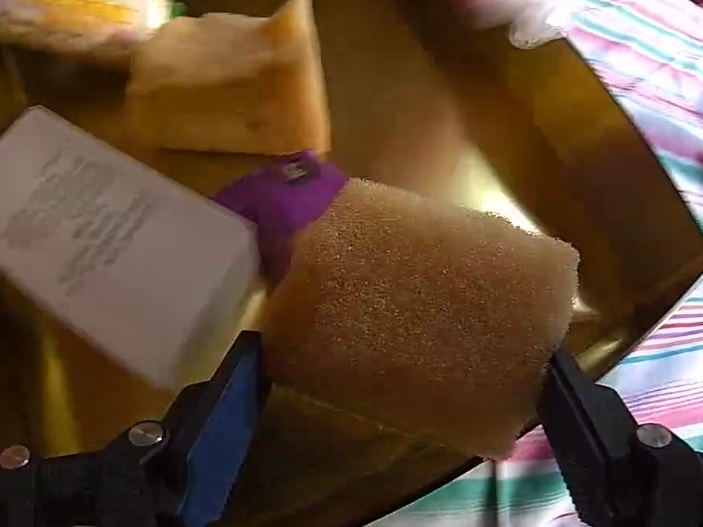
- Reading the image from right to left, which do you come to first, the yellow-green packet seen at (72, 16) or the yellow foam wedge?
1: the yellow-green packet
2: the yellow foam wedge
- 2
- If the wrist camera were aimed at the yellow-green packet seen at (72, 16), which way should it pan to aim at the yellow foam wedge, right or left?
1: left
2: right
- 2
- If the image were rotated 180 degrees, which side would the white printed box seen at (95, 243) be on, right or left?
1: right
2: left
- 1
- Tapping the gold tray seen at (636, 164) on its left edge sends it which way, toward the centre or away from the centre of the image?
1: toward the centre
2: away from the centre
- 2
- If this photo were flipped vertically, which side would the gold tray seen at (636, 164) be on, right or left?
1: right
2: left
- 1
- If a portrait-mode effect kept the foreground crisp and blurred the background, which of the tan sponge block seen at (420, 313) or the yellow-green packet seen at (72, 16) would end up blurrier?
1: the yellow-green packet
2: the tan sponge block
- 1
